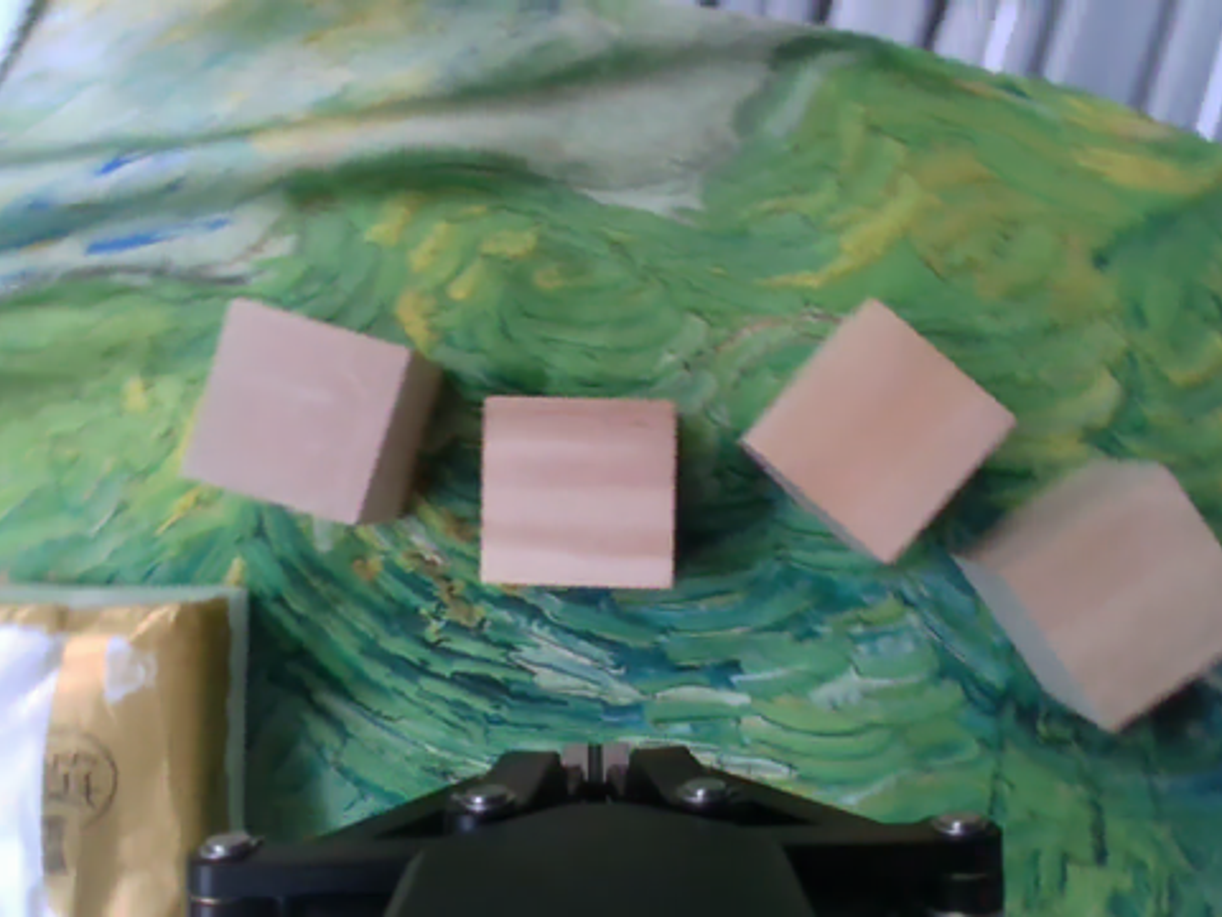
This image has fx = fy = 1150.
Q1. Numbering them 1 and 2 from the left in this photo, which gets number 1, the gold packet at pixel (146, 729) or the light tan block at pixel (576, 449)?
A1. The gold packet.

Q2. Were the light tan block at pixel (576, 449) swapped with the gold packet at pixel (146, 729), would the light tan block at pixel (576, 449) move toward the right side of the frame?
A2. No.

